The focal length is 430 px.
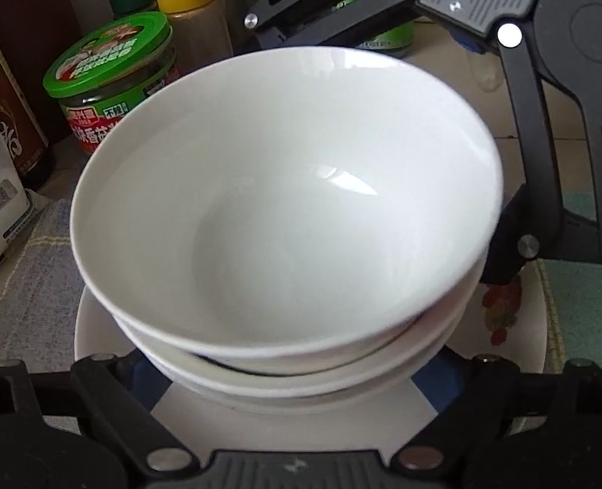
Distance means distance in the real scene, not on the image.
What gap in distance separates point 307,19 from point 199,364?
13.6cm

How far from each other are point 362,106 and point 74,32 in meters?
0.322

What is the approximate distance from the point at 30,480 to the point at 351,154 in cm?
12.6

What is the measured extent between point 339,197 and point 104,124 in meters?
0.200

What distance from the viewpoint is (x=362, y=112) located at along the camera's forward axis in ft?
0.429

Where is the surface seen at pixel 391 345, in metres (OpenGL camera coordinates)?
(0.018, -0.020, -0.081)

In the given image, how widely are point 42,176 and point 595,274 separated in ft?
1.256

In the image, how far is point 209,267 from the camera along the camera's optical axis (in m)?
0.131

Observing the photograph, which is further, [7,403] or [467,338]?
[467,338]

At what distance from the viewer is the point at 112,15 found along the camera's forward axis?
1.069 feet

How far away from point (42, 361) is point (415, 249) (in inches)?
7.84

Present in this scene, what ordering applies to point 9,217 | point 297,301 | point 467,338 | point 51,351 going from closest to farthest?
point 297,301 → point 467,338 → point 51,351 → point 9,217

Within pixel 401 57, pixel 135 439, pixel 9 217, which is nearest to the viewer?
pixel 135 439

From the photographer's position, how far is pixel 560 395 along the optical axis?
0.260 feet

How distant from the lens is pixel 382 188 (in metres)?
0.135

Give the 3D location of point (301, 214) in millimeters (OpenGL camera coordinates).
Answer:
(0, 10, -143)

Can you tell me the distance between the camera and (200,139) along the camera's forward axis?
138 millimetres

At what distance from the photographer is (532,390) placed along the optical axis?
92 mm

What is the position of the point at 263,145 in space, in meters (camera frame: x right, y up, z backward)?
(-0.013, 0.034, -0.145)

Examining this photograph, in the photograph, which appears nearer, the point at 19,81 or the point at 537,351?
the point at 537,351

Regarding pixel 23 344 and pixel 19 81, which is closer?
pixel 23 344

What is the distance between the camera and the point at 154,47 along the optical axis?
24.9cm

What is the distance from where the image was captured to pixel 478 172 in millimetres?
93
